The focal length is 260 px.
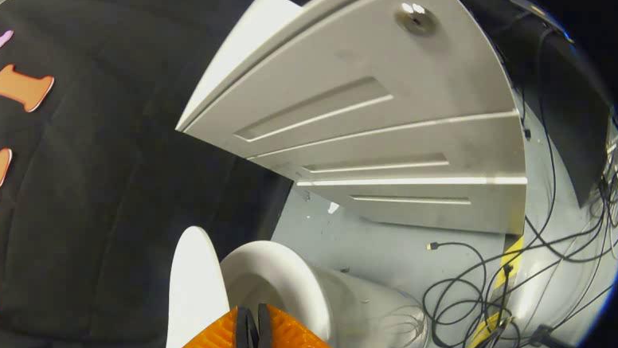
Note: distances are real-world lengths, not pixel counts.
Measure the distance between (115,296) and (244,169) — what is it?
34.88 inches

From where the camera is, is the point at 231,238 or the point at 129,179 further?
the point at 231,238

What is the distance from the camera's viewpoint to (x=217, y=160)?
3.482 ft

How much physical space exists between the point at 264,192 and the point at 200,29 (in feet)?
3.105

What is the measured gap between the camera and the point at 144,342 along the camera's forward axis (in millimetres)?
826

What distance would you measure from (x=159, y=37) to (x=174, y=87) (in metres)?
0.283

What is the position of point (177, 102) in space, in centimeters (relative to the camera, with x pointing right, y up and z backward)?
(-50.3, 34.7, -91.2)

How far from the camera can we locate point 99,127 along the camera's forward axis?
0.707 metres

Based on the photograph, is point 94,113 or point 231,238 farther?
point 231,238

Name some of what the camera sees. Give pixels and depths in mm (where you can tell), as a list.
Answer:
- black cloth wall (93, 228): 697 mm
- toilet lid (193, 291)
- white panelled door (372, 124)

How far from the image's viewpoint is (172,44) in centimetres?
85.8

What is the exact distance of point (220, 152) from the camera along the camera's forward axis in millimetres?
1066

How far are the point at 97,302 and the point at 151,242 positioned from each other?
41.5 centimetres

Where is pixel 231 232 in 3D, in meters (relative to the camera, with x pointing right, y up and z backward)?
(-0.355, -0.307, -1.138)

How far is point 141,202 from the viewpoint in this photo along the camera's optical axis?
0.836 metres

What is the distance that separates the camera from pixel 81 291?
0.635 metres

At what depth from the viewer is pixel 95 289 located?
26.90 inches
